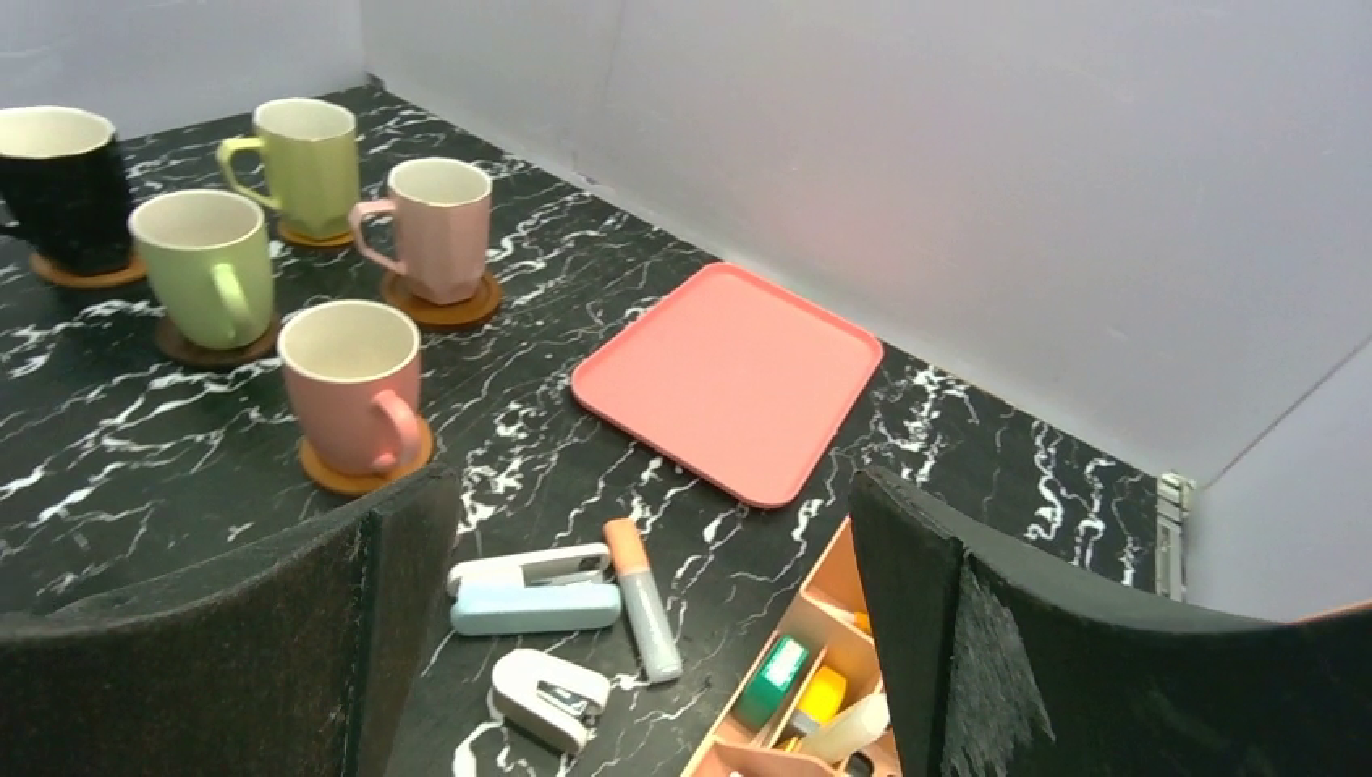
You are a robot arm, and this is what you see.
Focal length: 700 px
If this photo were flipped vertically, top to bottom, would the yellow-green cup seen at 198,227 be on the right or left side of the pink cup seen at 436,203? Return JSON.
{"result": "left"}
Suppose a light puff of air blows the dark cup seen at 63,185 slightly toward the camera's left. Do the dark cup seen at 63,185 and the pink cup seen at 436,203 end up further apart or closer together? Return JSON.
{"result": "further apart"}
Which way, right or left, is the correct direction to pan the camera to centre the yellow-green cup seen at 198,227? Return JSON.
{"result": "left"}
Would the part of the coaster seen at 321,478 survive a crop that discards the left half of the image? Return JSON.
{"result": "no"}
